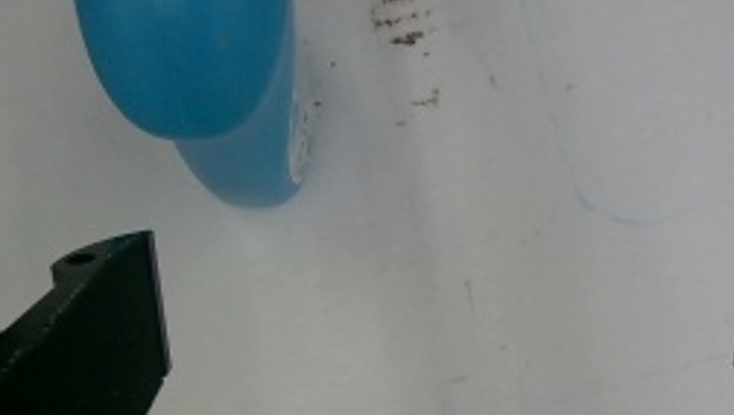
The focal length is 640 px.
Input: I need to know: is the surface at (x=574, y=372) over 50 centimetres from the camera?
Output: nope
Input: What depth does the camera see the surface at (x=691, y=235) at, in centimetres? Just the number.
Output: 31.0
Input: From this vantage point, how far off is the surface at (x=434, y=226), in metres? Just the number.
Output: 0.305
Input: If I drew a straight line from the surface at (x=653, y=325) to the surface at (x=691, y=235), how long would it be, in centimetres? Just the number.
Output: 4.9
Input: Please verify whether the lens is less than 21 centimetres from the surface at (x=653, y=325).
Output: nope
